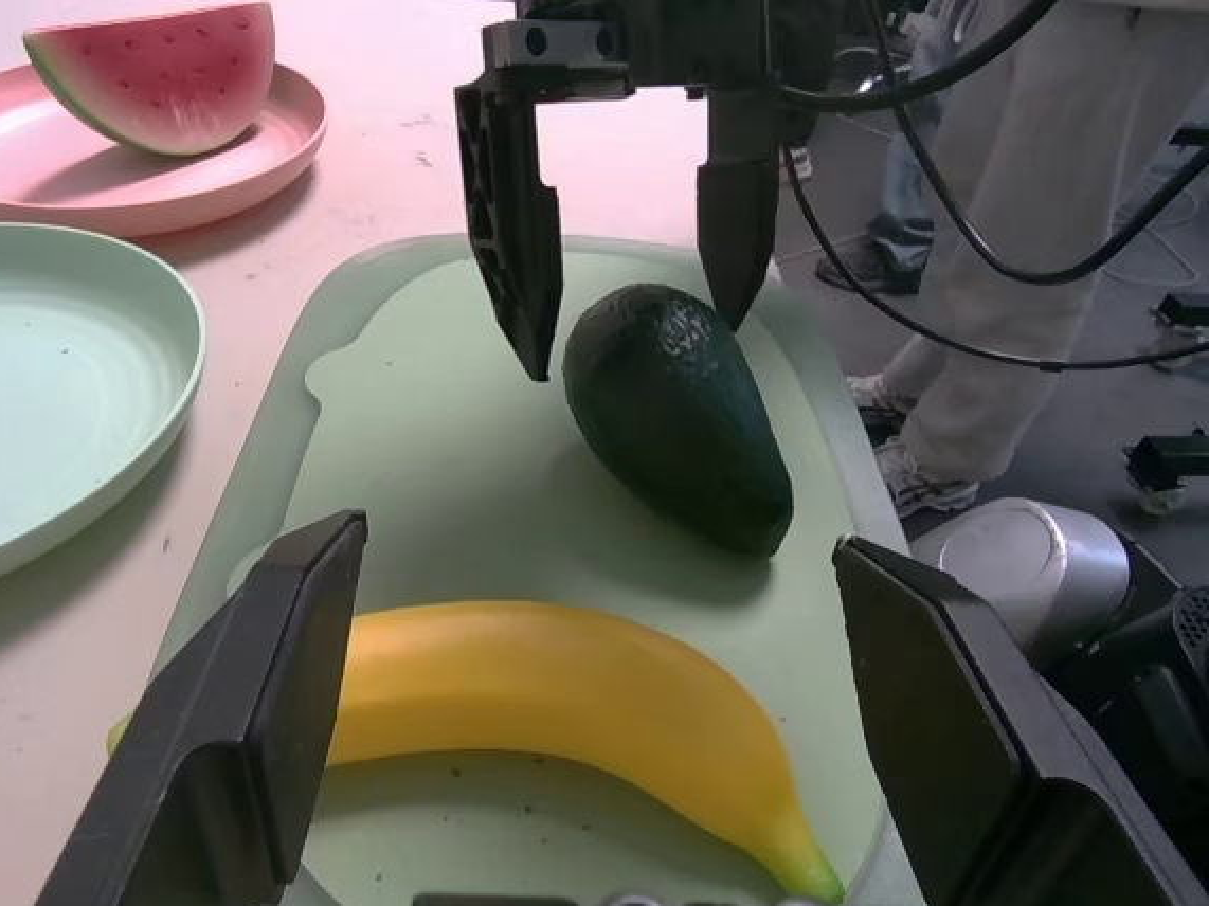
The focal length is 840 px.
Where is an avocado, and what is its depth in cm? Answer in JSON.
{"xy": [665, 401], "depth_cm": 26.3}
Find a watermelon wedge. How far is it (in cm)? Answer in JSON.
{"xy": [166, 83], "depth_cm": 41.5}
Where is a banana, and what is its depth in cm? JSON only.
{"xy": [589, 686], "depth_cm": 20.0}
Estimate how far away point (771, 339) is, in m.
0.35
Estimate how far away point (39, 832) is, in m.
0.20
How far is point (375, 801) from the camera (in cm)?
20.6
